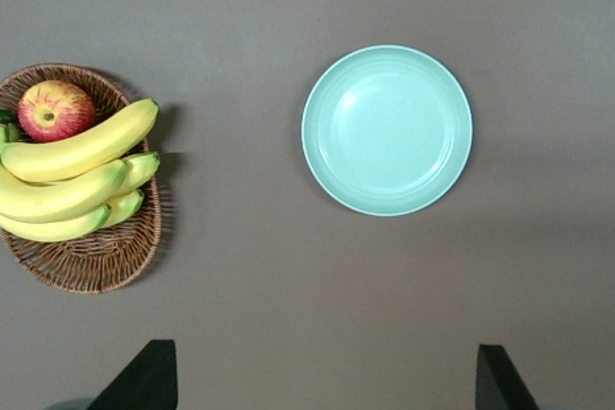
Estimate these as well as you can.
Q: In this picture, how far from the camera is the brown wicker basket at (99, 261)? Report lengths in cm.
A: Around 64.4 cm
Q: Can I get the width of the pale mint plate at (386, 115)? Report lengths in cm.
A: Around 19.9 cm
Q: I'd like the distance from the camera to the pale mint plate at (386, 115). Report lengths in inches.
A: Around 24.0 in
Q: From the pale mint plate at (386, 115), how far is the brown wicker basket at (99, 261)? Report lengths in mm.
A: Around 406 mm
